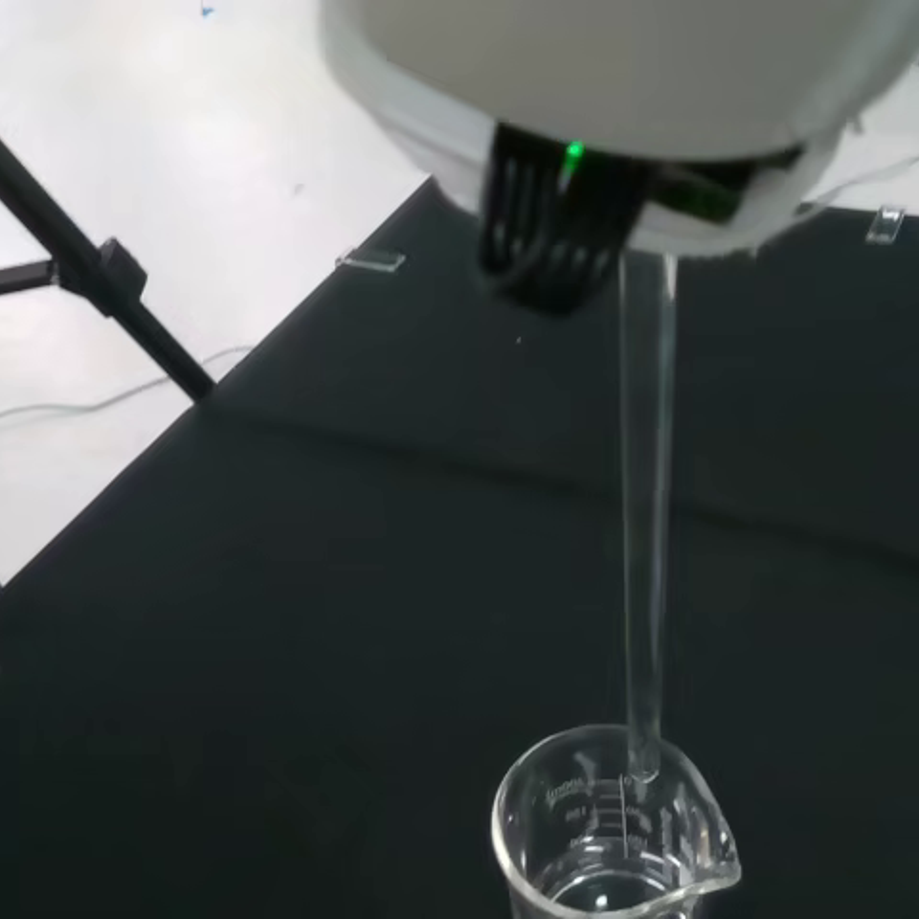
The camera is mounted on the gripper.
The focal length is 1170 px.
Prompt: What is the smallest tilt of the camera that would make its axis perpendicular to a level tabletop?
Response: 52 degrees

